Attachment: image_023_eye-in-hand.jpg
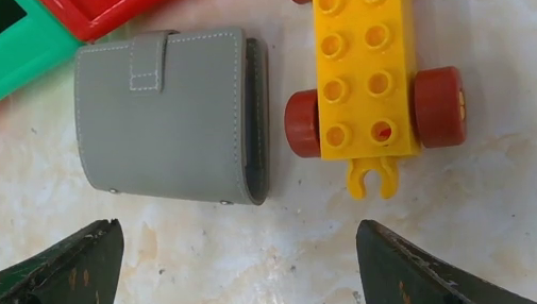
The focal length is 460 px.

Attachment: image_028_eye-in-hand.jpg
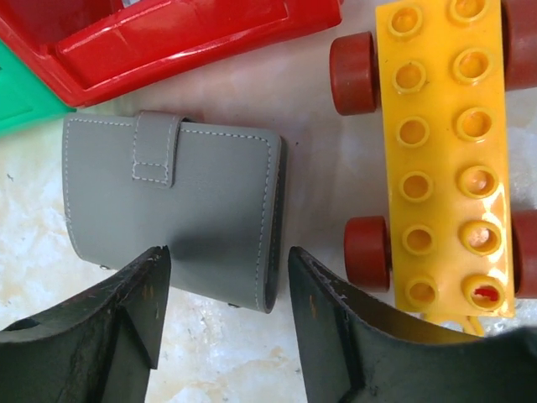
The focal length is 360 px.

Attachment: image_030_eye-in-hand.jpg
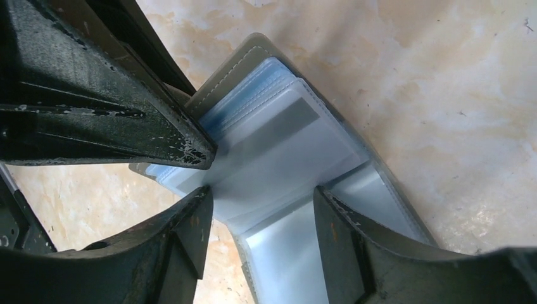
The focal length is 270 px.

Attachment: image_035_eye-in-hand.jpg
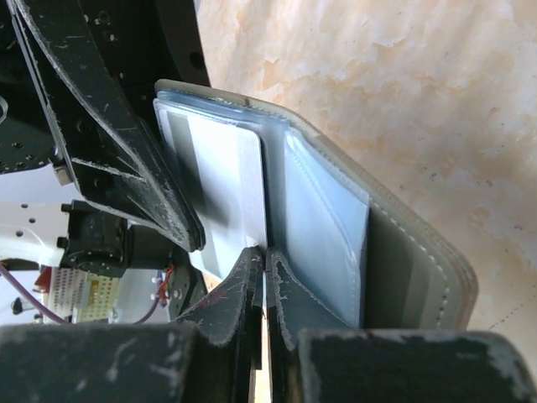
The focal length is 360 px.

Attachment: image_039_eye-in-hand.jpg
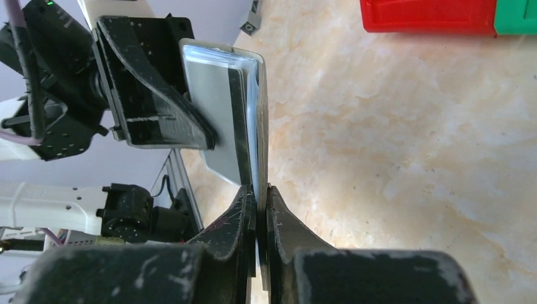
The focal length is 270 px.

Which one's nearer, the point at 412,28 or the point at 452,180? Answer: Pretty sure it's the point at 452,180.
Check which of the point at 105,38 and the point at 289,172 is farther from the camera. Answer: The more distant is the point at 289,172.
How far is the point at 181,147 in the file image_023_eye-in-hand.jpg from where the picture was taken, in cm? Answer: The camera is 20.5 centimeters from the point at 181,147 in the file image_023_eye-in-hand.jpg.
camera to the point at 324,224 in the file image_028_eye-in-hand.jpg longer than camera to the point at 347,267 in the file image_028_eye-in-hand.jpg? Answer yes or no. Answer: Yes
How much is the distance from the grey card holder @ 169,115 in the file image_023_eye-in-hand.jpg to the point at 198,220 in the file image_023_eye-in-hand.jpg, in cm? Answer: Just about 5.7 centimeters.
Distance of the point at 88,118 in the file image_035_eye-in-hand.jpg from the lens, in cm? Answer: Looks like 17.1 centimeters.
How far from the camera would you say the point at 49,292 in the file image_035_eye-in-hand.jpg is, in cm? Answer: Maybe 87.9 centimeters.
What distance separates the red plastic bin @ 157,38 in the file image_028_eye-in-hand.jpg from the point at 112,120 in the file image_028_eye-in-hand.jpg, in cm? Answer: Around 4.1 centimeters.
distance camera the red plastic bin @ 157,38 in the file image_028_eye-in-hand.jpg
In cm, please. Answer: I'd say 12.9 centimeters.
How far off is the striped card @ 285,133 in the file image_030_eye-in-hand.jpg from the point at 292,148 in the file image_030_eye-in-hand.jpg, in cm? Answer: The distance is about 1.0 centimeters.
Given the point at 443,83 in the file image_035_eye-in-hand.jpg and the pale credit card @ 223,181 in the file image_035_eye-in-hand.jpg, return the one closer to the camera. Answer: The pale credit card @ 223,181 in the file image_035_eye-in-hand.jpg.
